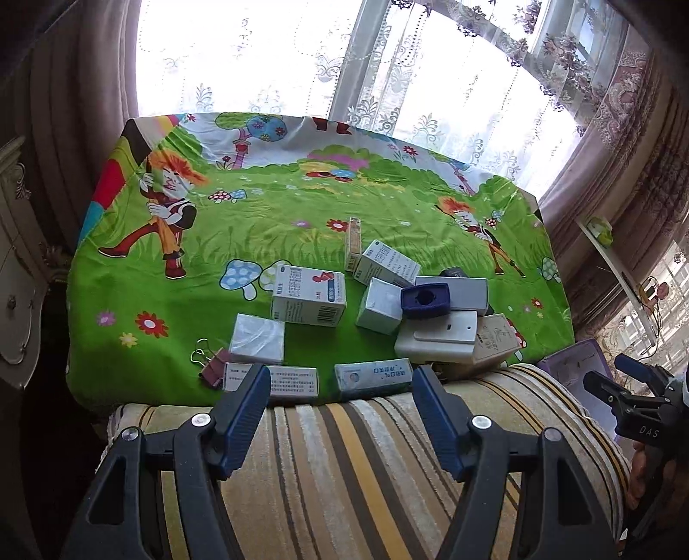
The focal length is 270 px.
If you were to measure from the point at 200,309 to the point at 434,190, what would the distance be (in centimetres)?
57.7

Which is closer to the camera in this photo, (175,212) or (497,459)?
(497,459)

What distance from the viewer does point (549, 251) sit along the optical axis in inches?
18.28

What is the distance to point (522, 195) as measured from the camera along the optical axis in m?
0.518

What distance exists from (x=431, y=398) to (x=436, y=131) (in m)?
0.838

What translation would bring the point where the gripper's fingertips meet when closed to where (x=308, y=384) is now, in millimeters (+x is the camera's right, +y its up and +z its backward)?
(-24, -32, -66)

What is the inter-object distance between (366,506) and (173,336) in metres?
0.219

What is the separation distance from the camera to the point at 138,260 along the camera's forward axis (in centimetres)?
23.8

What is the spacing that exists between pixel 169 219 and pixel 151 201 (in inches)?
1.69

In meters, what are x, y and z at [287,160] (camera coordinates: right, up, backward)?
(-0.113, 0.294, -0.508)

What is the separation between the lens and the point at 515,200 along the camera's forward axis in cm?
53.5

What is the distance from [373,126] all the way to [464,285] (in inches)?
23.53

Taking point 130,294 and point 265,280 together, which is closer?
point 130,294

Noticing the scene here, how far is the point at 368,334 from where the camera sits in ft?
0.923

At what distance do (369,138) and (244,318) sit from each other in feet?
1.993

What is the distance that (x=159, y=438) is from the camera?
6.5 cm

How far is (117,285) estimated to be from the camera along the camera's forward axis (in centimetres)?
20.2

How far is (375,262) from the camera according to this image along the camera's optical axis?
0.974 ft

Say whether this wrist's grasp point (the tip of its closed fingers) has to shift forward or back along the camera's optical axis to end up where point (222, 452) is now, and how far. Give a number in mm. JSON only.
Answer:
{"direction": "back", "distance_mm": 65}

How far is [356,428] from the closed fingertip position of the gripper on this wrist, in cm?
6.4

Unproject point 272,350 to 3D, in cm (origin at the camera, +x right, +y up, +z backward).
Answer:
(-5.4, -4.2, -20.7)

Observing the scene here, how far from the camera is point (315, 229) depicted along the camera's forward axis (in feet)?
1.221

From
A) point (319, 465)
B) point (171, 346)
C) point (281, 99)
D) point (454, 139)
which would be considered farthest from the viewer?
point (454, 139)

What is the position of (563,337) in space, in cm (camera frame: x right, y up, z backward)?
(43.4, -7.7, -37.6)

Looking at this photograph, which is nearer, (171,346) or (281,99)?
(171,346)

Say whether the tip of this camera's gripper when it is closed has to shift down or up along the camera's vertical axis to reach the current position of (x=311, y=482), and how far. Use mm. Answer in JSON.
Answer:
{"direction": "down", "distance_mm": 70}

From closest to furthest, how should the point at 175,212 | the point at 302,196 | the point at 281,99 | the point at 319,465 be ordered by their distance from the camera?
the point at 319,465 → the point at 175,212 → the point at 302,196 → the point at 281,99
